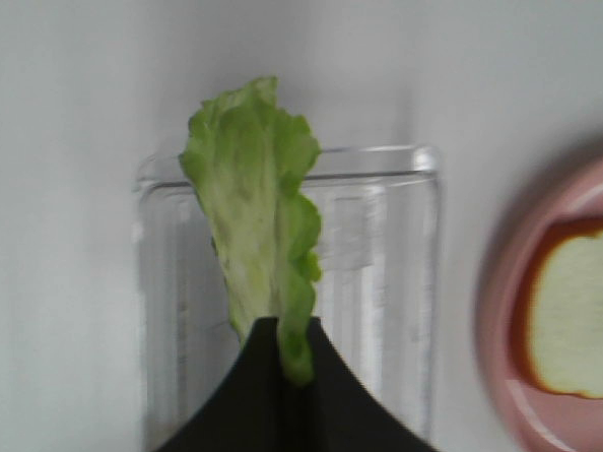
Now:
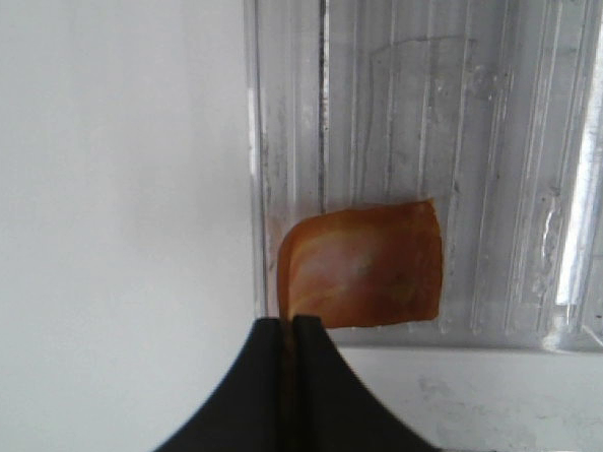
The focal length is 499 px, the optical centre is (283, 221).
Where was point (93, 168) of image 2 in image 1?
[25, 420]
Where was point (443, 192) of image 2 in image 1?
hidden
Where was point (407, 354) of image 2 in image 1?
out of view
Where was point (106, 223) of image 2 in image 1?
out of view
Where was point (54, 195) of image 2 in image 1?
out of view
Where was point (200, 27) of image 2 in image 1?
[104, 323]
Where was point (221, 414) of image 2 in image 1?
on the gripper
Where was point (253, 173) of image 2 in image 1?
[142, 407]
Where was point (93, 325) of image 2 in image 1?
out of view
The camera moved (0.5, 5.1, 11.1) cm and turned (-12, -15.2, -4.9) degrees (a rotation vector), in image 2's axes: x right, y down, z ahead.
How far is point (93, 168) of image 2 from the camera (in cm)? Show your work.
In image 1: (25, 420)
Lens distortion: small
Without the rotation = (25, 420) rotated by (12, 15.2, 4.9) degrees = (175, 280)
Disparity in y = 280 - 168 = 112 px
Pixels from centre = 280 - 221 = 59 px
Depth = (focal length * move down - pixels from centre * move ahead) / disparity = (499 * 5.1 - 59 * 11.1) / 112 = (2544.9 - 654.9) / 112 = 1890 / 112 = 16.9 cm
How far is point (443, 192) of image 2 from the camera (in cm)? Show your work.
In image 1: hidden, so can't triangulate
Estimated depth: about 16.6 cm
